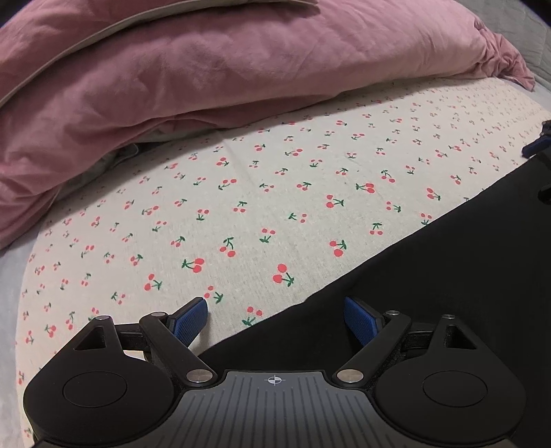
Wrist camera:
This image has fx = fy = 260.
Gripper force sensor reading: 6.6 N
**Question:** Out of the spot at pixel <386, 270> and the spot at pixel <129, 202>, which is closer in?
**Answer:** the spot at pixel <386, 270>

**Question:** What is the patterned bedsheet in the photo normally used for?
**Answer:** It is used to cover a mattress so that someone can sleep on it.

**Question:** Depth estimate for the pink duvet at <206, 69>, please. Use cm. Write numbers in words.
**Answer:** twenty-three centimetres

**Question:** how much behind the spot at pixel <181, 401> is the spot at pixel <94, 129>
Use cm. Write numbers in words.
**Answer:** seventeen centimetres

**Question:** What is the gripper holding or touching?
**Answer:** The gripper appears to be touching a piece of black cloth.

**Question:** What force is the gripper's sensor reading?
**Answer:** The gripper force sensor reads 6.6 N.

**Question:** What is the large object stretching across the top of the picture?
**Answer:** It is a bunched-up pink duvet or blanket.

